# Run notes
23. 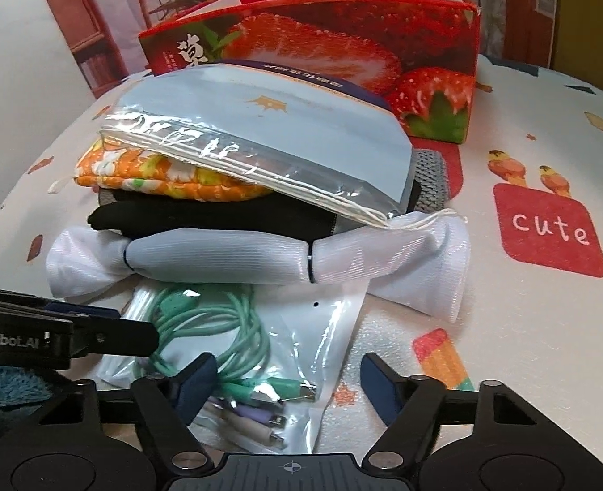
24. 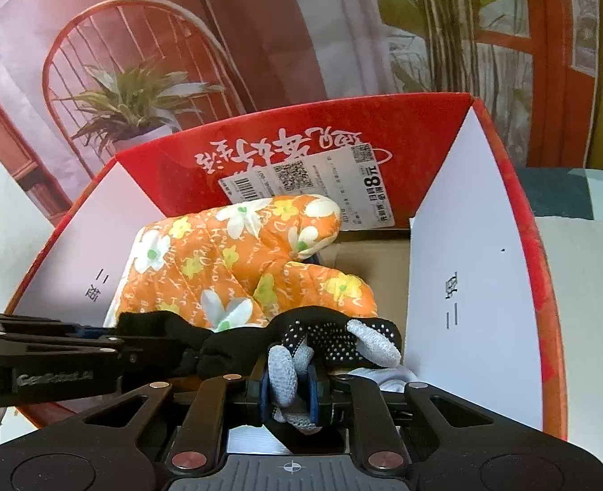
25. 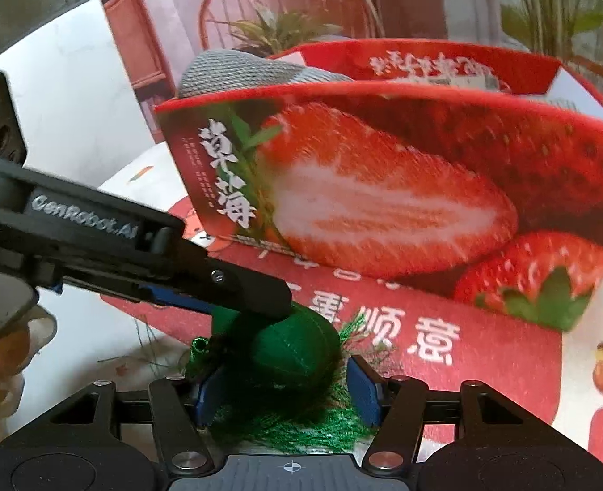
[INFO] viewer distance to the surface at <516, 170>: 4.9 inches.
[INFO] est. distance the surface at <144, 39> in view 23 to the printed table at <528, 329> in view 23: 15.7 inches.
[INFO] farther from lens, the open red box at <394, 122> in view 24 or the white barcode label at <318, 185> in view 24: The white barcode label.
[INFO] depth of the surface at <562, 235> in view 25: 5.0 inches.
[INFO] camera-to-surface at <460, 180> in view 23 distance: 9.5 inches.
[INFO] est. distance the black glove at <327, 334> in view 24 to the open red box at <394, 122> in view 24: 5.7 inches.
